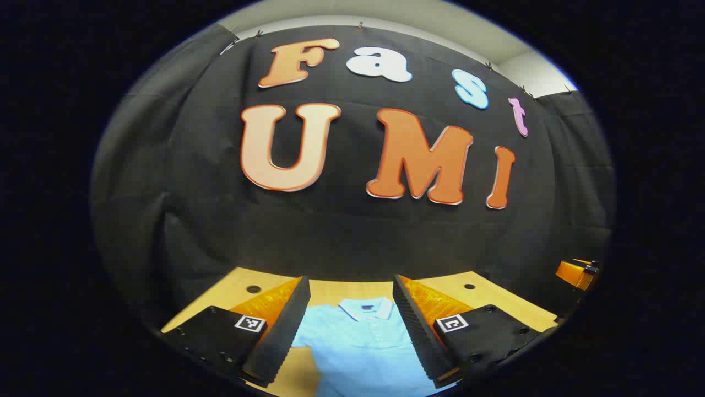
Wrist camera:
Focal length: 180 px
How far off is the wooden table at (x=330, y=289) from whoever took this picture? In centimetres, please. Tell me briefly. Looking through the camera, the wooden table at (x=330, y=289) is about 56.3cm away.
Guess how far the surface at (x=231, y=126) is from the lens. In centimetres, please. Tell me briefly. The surface at (x=231, y=126) appears at a camera distance of 51.3cm.
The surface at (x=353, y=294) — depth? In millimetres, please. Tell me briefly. From the lens, the surface at (x=353, y=294) is about 542mm away.
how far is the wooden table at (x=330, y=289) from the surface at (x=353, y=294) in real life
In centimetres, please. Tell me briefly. The wooden table at (x=330, y=289) lies at a distance from the surface at (x=353, y=294) of about 8.7cm.
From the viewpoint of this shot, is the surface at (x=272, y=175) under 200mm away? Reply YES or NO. NO
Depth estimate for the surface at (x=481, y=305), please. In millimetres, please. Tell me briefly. Measured from the camera, the surface at (x=481, y=305) is 382mm away.
